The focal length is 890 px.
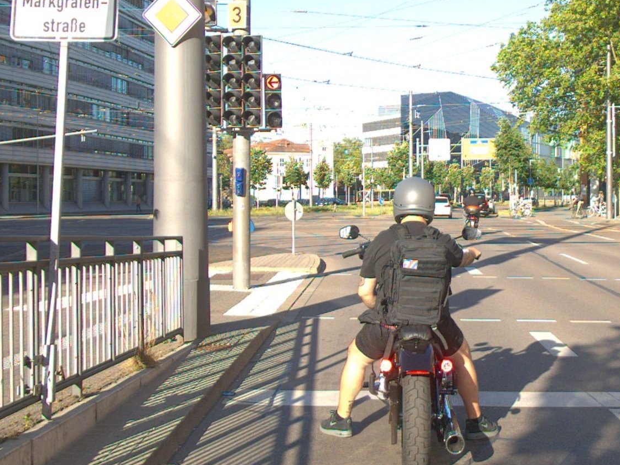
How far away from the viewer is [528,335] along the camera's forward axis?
31.7ft

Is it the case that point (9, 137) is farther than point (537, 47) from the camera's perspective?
Yes

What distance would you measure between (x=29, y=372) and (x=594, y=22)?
59.6 metres

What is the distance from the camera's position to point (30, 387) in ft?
16.5

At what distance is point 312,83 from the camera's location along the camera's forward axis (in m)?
33.3

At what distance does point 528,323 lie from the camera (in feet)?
34.8

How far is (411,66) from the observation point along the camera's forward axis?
3251 cm

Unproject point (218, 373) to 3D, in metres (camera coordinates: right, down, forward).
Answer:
(-0.71, 1.05, 7.17)

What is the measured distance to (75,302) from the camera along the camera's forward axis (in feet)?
40.1

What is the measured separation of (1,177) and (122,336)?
78.0 m

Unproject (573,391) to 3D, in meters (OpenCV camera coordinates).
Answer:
(2.09, 1.21, 6.97)

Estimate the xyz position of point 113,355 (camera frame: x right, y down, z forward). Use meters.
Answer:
(-1.30, 0.78, 6.18)

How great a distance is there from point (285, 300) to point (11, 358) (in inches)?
319

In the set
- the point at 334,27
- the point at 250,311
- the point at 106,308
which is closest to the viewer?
the point at 106,308

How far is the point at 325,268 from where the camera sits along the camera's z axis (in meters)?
18.3

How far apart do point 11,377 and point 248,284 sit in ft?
30.8

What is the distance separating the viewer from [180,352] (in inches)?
315

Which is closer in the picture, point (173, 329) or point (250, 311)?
point (173, 329)

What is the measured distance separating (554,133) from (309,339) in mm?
61789

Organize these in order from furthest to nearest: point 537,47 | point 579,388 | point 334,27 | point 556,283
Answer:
point 537,47 > point 334,27 > point 556,283 > point 579,388

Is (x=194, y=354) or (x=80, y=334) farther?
(x=80, y=334)

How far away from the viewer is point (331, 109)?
4419 cm

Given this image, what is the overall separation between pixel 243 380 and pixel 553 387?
255 centimetres
